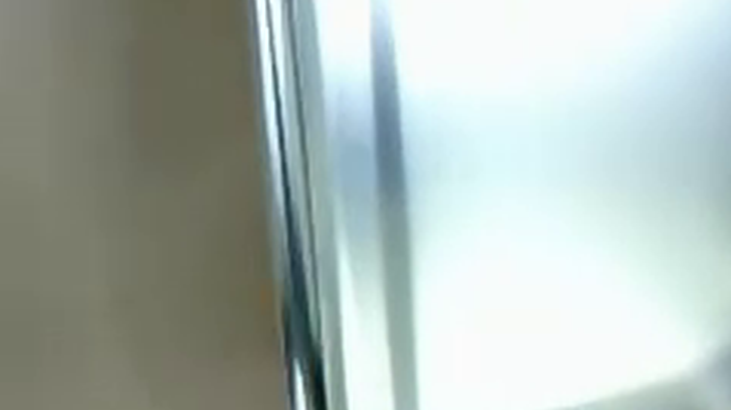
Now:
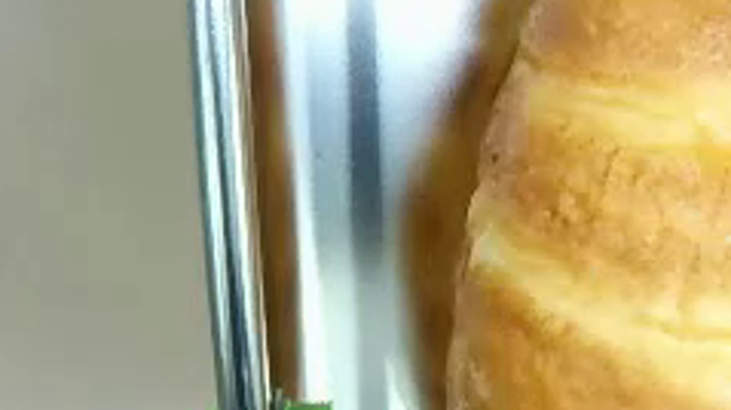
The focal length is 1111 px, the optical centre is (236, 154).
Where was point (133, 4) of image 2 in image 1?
[90, 276]
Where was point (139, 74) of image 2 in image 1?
[115, 383]
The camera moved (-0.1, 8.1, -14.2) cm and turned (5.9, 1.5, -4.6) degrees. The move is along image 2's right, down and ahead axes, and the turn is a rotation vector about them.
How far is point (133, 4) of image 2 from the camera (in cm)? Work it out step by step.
Match in image 1: (90, 276)
Lens distortion: small
Corrected for the turn = (90, 276) rotated by (-5.9, -1.5, 4.6) degrees = (43, 380)
Parallax in y = 380 - 4 = 376 px
Pixels from centre = 380 - 154 = 226 px
Depth = (focal length * move down - pixels from centre * move ahead) / parallax = (1111 * 8.1 - 226 * (-14.2)) / 376 = (8999.1 - (-3209.2)) / 376 = 12208.3 / 376 = 32.5 cm
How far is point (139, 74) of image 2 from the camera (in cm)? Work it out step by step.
Match in image 1: (115, 383)
Lens distortion: small
Corrected for the turn = (115, 383) rotated by (-5.9, -1.5, 4.6) degrees = (59, 494)
Parallax in y = 494 - 74 = 420 px
Pixels from centre = 494 - 154 = 340 px
Depth = (focal length * move down - pixels from centre * move ahead) / parallax = (1111 * 8.1 - 340 * (-14.2)) / 420 = (8999.1 - (-4828)) / 420 = 13827.1 / 420 = 32.9 cm
